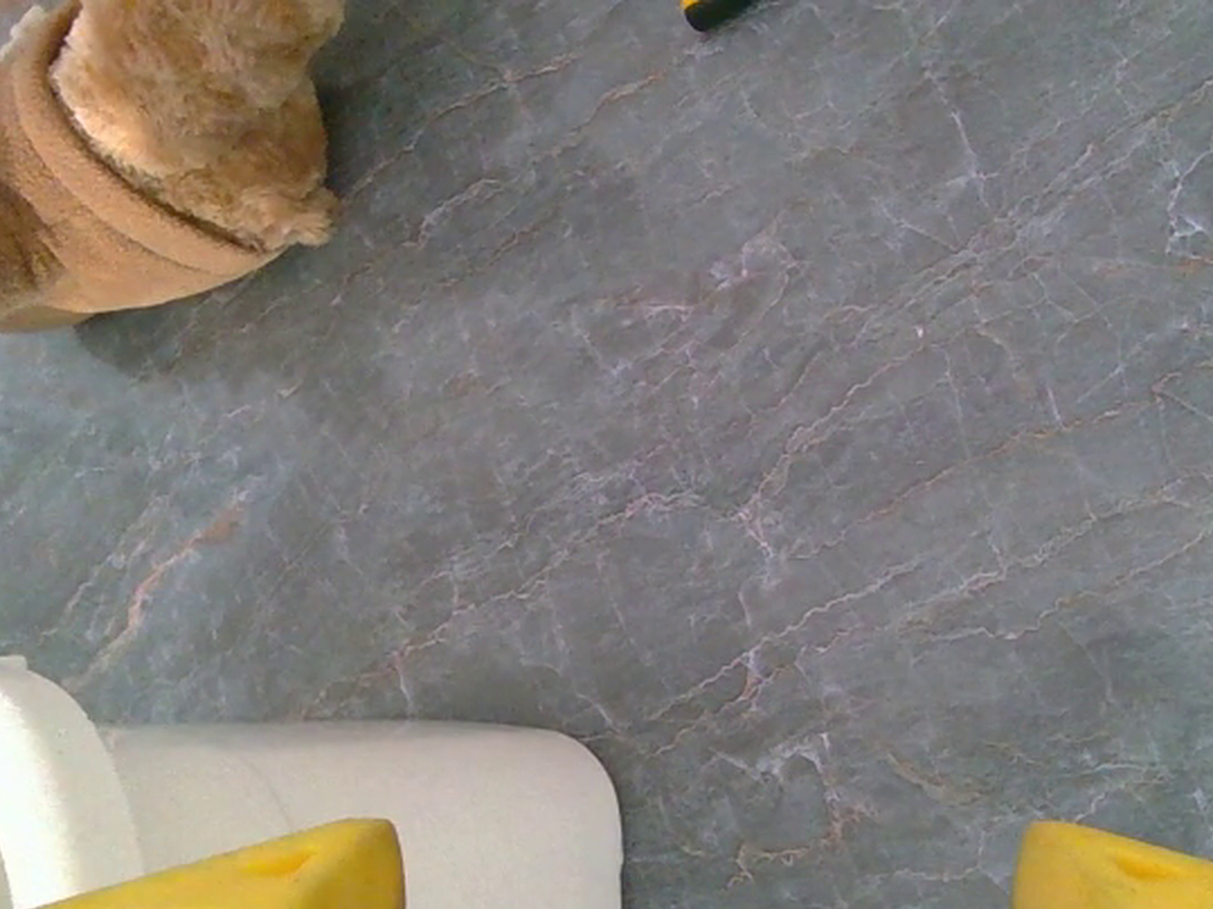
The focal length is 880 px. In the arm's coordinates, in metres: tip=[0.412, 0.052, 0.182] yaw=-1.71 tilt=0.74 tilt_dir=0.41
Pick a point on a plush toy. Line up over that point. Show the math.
Plush toy: pixel (154, 140)
Where the gripper would land: (969, 749)
Error right in the image: about -0.243 m
Error up in the image: about 0.198 m
Image right, in the arm's axes = (cos(yaw), sin(yaw)) = (cos(-1.71), sin(-1.71)) = (-0.139, -0.990)
Image up, in the arm's axes = (-sin(yaw), cos(yaw)) = (0.990, -0.139)
Move = error right * image right + error up * image up = -0.243 * (-0.139, -0.990) + 0.198 * (0.990, -0.139) = (0.230, 0.213) m
Goal = tip + move = (0.412, 0.052) + (0.230, 0.213) = (0.642, 0.265) m
Distance to move = sqrt(0.230^2 + 0.213^2) = 0.313 m
Already lined up (within 0.02 m)? 0.313 >= 0.02, so no
